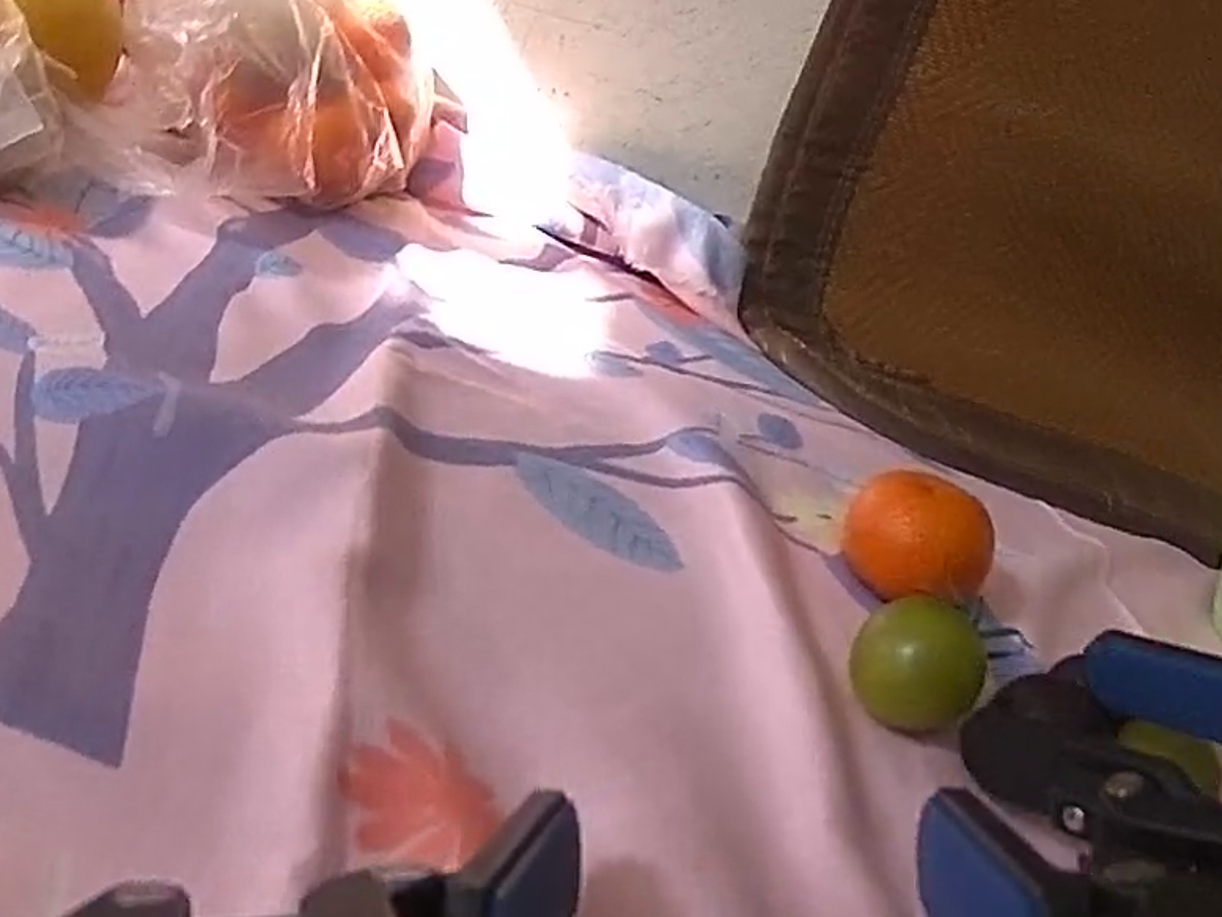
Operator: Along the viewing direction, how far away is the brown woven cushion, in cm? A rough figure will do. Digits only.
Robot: 44
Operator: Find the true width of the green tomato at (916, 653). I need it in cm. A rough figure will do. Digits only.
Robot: 3
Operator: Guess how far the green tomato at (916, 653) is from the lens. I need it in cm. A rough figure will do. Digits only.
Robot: 23
